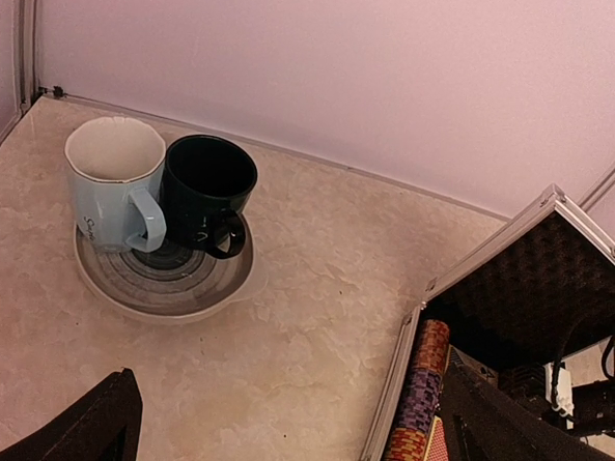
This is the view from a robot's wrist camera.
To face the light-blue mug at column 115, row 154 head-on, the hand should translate 14.9 cm left and 0.2 cm up.
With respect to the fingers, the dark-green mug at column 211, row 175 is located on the left.
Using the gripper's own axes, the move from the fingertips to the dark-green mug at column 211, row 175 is 7.5 cm left, 4.2 cm down and 28.9 cm forward.
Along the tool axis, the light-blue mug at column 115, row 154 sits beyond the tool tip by 22.9 cm.
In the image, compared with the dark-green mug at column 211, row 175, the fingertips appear lower.
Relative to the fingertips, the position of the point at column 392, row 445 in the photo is lower.
